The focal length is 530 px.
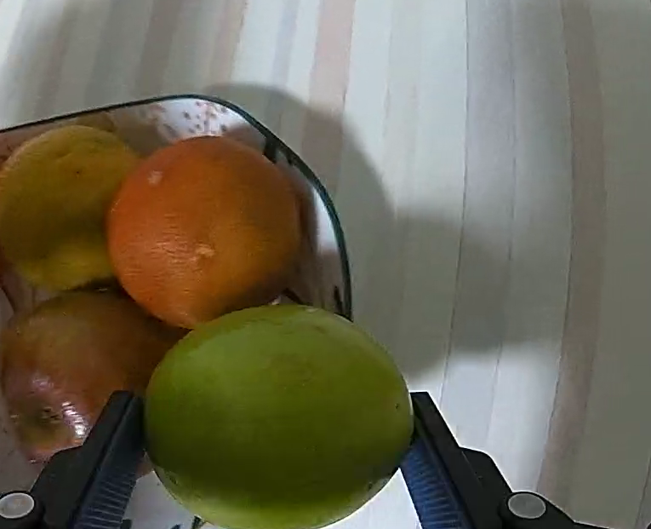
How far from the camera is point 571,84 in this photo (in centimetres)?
16.8

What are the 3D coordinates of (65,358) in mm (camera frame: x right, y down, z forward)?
(-70, 26, 129)

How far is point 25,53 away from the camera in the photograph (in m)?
0.24

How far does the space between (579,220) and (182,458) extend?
0.14 meters

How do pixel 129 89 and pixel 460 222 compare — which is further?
pixel 129 89

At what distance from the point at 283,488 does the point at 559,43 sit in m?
0.17

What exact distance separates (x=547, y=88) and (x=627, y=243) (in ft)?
0.20

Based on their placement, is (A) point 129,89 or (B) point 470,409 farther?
(A) point 129,89

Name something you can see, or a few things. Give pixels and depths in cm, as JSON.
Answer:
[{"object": "red apple", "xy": [65, 360], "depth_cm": 12.9}, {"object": "striped cloth", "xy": [571, 114], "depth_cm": 16.6}, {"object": "green fruit", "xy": [276, 417], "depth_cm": 9.0}]

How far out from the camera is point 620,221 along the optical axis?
158mm

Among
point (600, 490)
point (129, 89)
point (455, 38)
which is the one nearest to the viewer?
point (600, 490)

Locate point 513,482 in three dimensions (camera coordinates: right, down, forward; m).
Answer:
(0.064, 0.071, 0.157)

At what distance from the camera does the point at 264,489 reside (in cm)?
9.0

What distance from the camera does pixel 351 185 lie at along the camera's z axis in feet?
0.60

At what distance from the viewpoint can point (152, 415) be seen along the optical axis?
0.325 feet

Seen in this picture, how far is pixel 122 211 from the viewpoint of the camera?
13.3cm

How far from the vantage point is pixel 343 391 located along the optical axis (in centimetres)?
9.4

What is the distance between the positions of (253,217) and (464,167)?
82 mm
